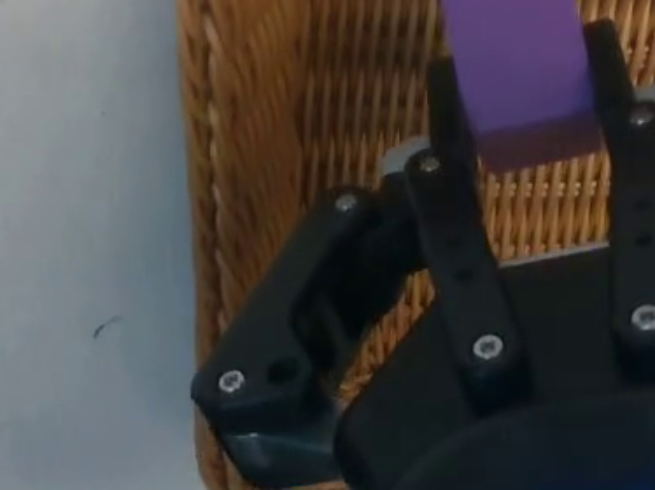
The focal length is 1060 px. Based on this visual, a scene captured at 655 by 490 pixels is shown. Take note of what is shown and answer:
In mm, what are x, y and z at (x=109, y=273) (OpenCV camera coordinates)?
(-81, 11, 403)

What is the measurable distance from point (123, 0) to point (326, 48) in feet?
0.216

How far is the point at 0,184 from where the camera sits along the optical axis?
1.252 ft

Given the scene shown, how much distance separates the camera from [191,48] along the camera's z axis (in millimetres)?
274

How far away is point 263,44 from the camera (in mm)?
302

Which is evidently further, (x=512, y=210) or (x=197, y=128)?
(x=512, y=210)

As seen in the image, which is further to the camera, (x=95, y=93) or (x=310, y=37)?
(x=95, y=93)

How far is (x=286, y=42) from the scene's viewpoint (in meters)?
0.318

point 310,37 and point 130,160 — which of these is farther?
point 130,160

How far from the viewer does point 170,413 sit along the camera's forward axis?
446 millimetres

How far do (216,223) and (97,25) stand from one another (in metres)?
0.083

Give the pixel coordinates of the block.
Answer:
(512, 58)

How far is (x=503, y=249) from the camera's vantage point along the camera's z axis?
37.3cm

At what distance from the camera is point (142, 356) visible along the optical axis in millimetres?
427

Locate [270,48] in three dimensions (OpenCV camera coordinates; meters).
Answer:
(-0.016, -0.057, 0.307)

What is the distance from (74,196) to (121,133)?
0.033m

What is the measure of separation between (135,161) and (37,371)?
112 mm

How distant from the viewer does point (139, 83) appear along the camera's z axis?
355 millimetres
